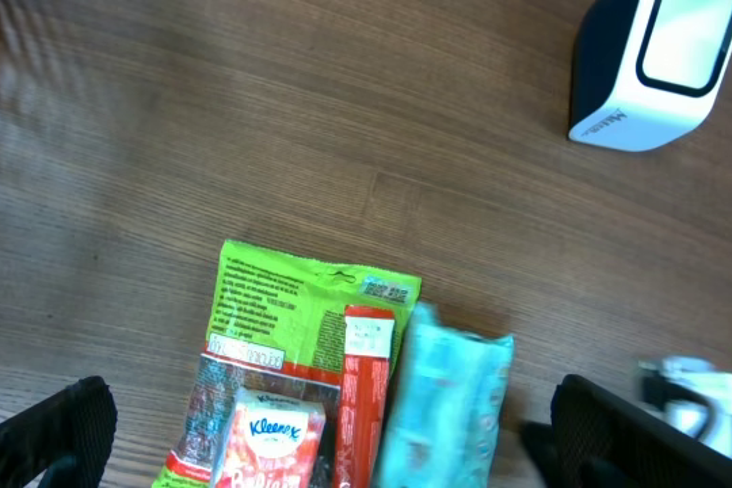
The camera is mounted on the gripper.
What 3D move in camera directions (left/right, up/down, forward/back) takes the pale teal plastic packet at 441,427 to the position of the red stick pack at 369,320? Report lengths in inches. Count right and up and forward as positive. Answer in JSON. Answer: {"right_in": -1.8, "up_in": 2.7, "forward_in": 0.2}
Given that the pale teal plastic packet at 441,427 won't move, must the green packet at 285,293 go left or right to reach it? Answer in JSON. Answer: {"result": "right"}
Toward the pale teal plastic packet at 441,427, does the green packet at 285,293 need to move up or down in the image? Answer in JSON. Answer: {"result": "down"}
